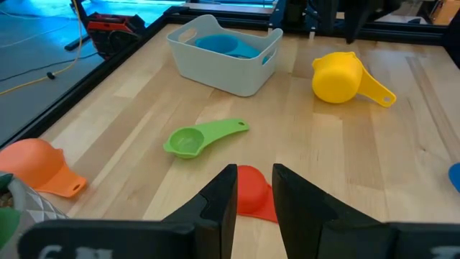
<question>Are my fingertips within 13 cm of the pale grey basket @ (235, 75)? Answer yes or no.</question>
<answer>no</answer>
